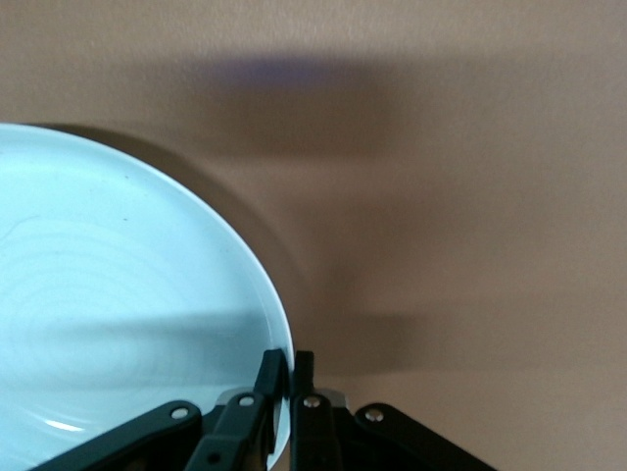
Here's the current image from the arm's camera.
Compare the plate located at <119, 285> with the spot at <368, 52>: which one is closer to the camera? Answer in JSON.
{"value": "spot at <368, 52>"}

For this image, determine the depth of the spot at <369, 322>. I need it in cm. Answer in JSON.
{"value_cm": 16.0}

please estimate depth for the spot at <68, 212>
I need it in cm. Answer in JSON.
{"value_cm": 13.9}

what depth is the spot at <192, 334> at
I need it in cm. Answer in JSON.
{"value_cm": 16.0}

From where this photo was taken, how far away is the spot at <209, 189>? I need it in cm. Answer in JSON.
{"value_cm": 13.9}

